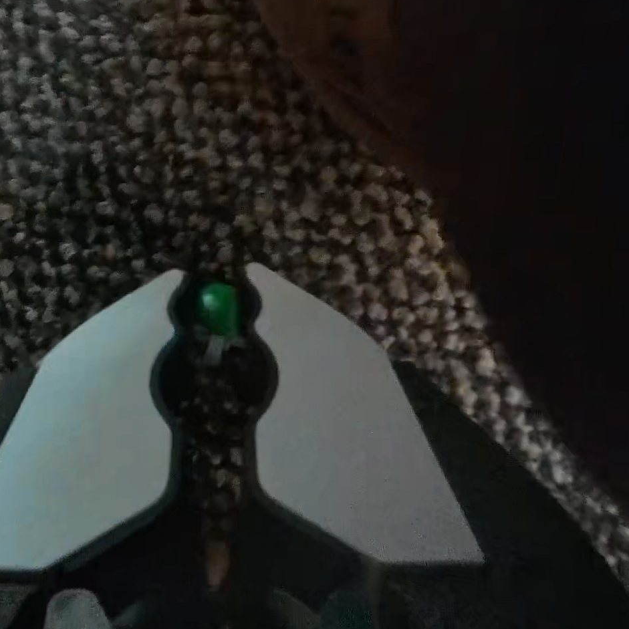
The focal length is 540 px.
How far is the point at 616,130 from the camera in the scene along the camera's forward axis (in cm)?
4.2

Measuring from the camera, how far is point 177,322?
10.3 centimetres

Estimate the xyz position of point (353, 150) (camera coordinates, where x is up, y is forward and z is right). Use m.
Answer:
(0.045, 0.151, 0.008)

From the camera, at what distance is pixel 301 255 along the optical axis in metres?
0.147

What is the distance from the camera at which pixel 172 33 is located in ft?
0.479

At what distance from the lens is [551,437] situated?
154 mm

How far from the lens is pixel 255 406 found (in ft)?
0.470

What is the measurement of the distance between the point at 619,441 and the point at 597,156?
2.4 centimetres

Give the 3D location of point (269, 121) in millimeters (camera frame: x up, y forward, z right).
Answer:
(53, 149, -14)

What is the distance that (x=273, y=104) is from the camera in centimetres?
14.9

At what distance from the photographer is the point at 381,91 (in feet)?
0.366

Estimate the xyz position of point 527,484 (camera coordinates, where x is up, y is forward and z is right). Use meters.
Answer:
(-0.023, 0.080, 0.027)

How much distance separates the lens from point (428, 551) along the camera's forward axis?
6.9 centimetres
